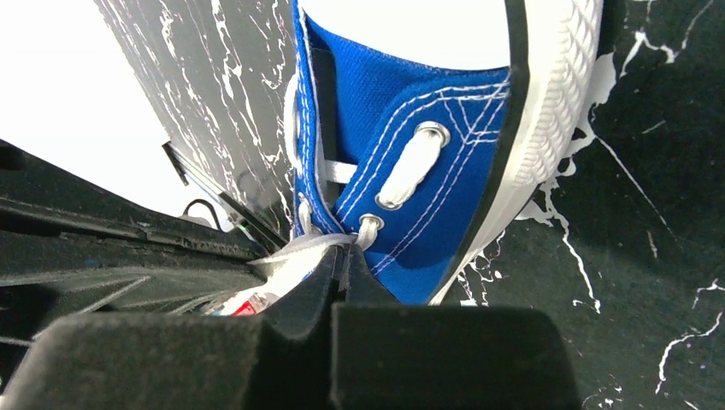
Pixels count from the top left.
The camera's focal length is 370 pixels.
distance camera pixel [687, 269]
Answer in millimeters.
In camera coordinates, pixel [687, 269] has a depth of 107 millimeters.
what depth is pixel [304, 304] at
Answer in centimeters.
Seen from the camera, pixel [304, 304] lies at a depth of 8.5 centimeters.
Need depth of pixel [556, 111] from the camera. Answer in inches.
Along the camera's viewing axis, pixel [556, 111] is 3.5 inches out.
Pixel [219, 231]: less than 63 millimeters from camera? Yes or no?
No
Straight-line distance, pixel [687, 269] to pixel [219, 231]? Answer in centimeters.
The segment joining pixel [687, 269] and pixel [219, 231] has a length of 14.6 centimeters.
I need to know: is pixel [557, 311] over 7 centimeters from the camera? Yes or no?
Yes
